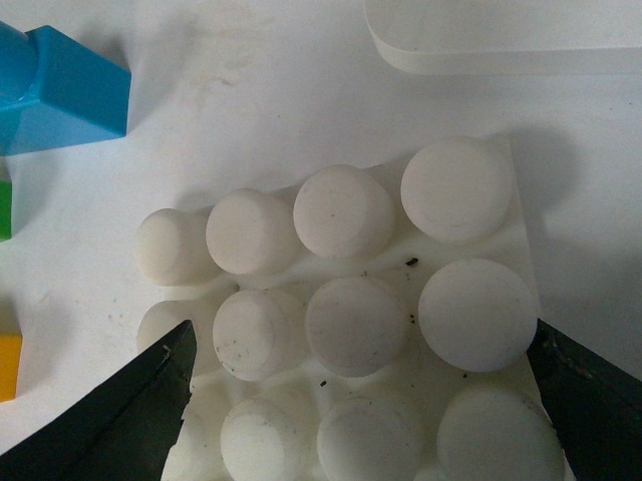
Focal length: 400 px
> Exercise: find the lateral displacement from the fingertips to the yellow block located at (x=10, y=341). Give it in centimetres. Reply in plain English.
The side offset from the fingertips to the yellow block located at (x=10, y=341) works out to 16.4 centimetres left.
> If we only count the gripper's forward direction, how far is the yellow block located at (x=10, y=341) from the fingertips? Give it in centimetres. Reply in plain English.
The approach depth from the fingertips to the yellow block located at (x=10, y=341) is about 7.1 centimetres.
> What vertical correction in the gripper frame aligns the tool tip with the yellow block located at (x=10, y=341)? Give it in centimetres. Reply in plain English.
The TCP, moving up or down in the gripper's frame to center on the yellow block located at (x=10, y=341), needs to go 7.1 centimetres down.
